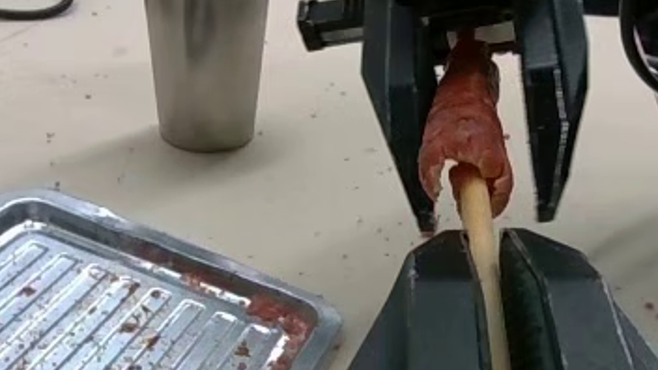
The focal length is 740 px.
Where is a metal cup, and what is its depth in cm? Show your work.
Pixel: (208, 40)
Edge pixels: (150, 50), (260, 50)
Size in the image = 260 - 150 = 110 px
Actual size ≈ 5.3 cm
Distance = focal length * actual size / size in the image = 740 * 5.3 / 110 = 35.7 cm
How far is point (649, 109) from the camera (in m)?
0.508
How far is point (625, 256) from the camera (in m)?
0.346
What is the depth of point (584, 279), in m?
0.079
